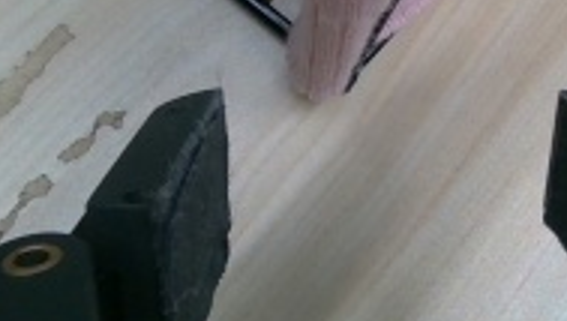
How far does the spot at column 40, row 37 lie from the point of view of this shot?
172 millimetres

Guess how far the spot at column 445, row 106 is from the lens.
168 millimetres

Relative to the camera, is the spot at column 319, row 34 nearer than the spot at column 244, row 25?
Yes

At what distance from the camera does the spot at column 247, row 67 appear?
170 millimetres

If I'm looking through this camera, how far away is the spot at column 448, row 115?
167 millimetres

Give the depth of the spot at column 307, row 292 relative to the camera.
159 millimetres

